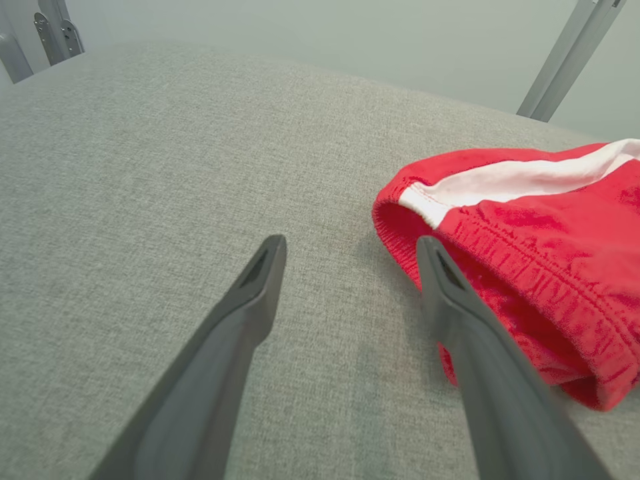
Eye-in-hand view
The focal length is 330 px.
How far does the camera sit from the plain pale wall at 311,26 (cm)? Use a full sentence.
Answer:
The estimated depth of the plain pale wall at 311,26 from the camera is 59.0 cm.
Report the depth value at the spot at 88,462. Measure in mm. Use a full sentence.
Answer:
The range from the camera to the spot at 88,462 is 116 mm.
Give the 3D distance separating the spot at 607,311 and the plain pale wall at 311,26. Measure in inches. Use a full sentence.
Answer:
A string stretched from the spot at 607,311 to the plain pale wall at 311,26 would measure 25.9 in.
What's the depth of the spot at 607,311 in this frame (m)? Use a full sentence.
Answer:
Seen from the camera, the spot at 607,311 lies at a depth of 0.104 m.
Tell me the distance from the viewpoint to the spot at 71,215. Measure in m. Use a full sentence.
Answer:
The distance between the lens and the spot at 71,215 is 0.177 m.
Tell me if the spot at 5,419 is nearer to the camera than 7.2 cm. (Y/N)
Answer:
N.
